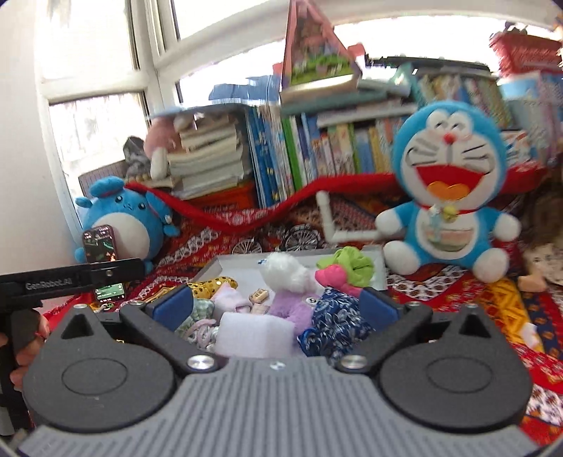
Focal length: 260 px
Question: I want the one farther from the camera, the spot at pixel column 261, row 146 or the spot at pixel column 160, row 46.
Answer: The spot at pixel column 160, row 46

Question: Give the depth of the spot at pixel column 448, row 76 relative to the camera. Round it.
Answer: 15 inches

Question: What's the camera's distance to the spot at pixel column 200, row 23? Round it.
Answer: 27 inches

